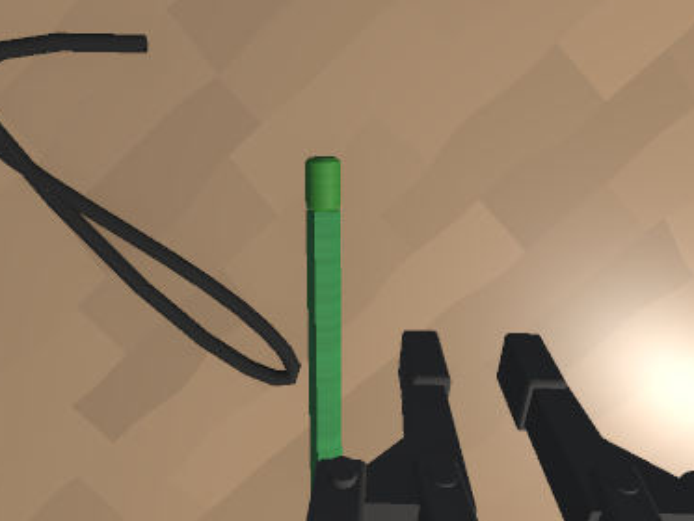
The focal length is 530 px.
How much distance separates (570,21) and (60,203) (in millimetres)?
134

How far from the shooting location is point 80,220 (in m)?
0.131

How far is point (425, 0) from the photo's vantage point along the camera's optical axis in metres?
0.125

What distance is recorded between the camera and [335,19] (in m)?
0.125

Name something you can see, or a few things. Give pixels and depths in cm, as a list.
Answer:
- pencil (324, 307): 13.5 cm

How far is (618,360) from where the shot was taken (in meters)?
0.151

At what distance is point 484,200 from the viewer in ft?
0.454

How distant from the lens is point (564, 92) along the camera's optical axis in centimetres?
13.2

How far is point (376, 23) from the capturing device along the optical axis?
12.6 cm

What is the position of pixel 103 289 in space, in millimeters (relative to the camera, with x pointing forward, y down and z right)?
(140, 7, -66)

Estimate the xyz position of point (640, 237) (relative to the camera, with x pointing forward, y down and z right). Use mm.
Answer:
(143, -7, 76)

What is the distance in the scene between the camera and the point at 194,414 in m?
0.150
